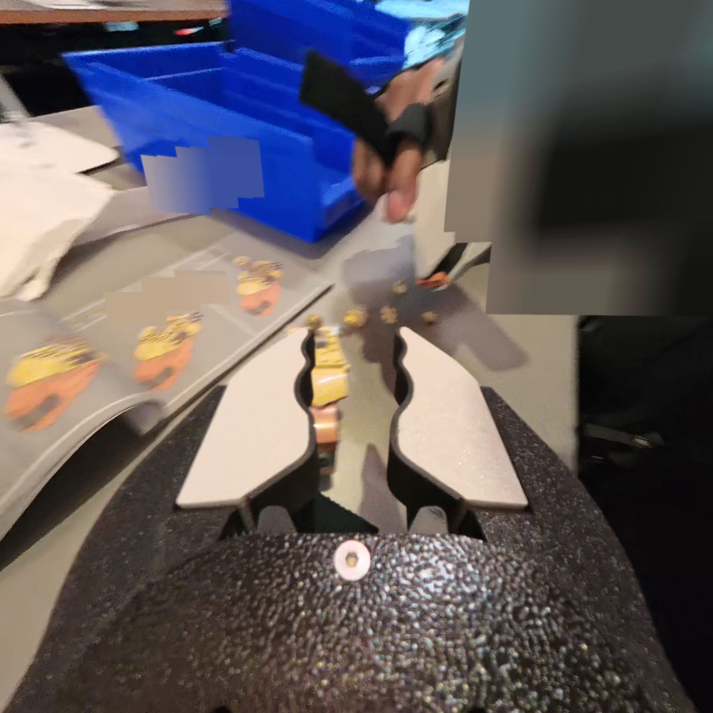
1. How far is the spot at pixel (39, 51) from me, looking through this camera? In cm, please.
121.2 cm
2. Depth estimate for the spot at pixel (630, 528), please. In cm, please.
17.8 cm
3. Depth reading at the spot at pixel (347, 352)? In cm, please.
24.8 cm
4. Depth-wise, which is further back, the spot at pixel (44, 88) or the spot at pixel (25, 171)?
the spot at pixel (44, 88)
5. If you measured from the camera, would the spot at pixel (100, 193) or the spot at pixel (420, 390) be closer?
the spot at pixel (420, 390)
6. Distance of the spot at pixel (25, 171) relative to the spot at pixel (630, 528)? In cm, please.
54.8 cm
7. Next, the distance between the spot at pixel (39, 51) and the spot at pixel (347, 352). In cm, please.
201.7 cm
